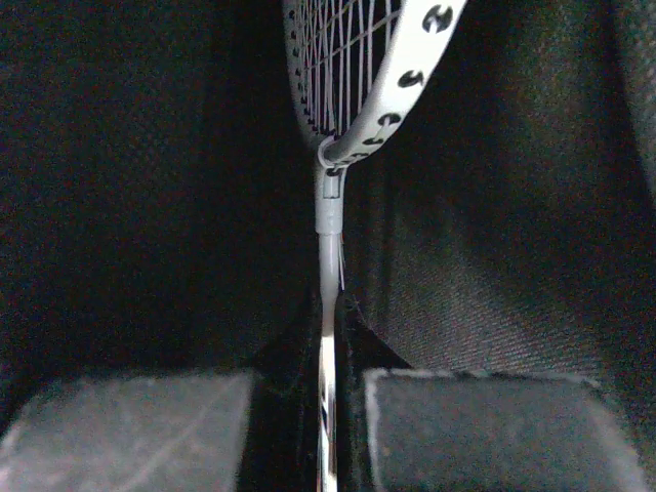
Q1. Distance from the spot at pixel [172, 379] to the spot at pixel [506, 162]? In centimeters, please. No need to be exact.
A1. 14cm

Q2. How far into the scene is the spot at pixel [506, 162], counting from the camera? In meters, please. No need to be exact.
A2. Roughly 0.14m.

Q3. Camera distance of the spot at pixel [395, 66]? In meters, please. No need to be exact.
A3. The camera is 0.07m from the spot at pixel [395, 66].

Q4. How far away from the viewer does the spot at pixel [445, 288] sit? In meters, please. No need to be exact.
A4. Roughly 0.19m.

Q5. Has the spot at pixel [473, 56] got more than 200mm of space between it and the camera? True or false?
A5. False

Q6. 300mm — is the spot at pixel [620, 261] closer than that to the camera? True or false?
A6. True

